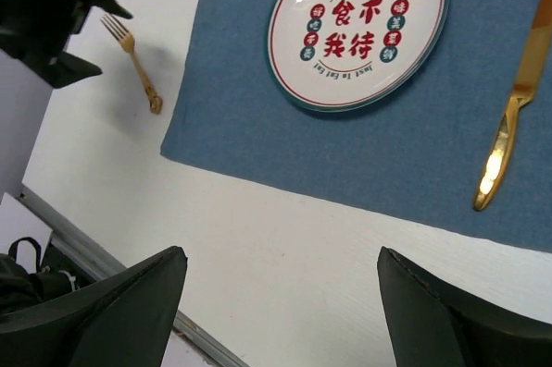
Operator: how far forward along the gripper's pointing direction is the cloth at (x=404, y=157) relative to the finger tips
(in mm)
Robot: 185mm
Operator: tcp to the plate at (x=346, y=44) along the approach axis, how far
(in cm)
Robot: 30.9cm
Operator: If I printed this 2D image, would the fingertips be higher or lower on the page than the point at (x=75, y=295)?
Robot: Higher
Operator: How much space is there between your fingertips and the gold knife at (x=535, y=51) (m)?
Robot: 0.309m
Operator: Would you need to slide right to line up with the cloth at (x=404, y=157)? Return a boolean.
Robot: True
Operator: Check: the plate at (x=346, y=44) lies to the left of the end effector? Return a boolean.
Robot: False
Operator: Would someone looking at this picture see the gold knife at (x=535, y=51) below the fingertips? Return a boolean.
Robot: False
